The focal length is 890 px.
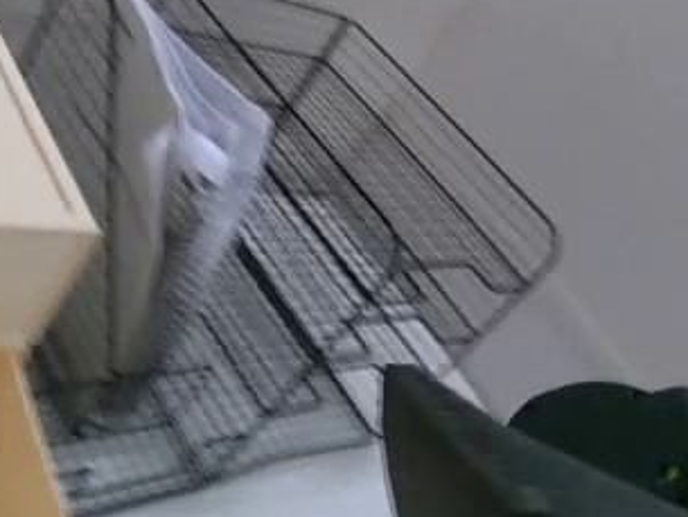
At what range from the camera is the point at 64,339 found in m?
0.623

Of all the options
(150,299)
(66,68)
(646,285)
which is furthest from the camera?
(646,285)

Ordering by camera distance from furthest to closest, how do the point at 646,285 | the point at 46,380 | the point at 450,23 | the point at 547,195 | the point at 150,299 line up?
the point at 450,23, the point at 547,195, the point at 646,285, the point at 46,380, the point at 150,299

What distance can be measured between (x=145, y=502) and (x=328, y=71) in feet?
1.714

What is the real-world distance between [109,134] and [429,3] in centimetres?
51.5

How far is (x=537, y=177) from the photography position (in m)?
0.949

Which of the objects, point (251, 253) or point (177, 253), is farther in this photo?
point (251, 253)

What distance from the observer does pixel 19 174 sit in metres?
0.378

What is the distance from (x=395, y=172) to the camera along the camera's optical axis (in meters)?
1.064

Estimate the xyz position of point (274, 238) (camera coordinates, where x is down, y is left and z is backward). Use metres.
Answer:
(-0.021, 0.078, -0.955)

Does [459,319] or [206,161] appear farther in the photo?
[459,319]

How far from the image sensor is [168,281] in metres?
0.520

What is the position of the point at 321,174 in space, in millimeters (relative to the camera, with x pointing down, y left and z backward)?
(-98, 30, -1059)

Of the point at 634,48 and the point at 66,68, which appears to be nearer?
the point at 66,68

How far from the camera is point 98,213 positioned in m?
0.558

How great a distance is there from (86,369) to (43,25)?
0.270 metres

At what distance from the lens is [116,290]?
0.552 m

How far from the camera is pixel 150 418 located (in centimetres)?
65.3

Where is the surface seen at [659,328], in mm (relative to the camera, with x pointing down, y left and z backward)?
(66, -288, -868)

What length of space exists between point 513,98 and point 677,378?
32.5 cm

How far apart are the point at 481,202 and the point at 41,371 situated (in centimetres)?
54.1

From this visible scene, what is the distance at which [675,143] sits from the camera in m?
0.863

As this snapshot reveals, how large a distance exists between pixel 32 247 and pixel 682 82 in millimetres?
677
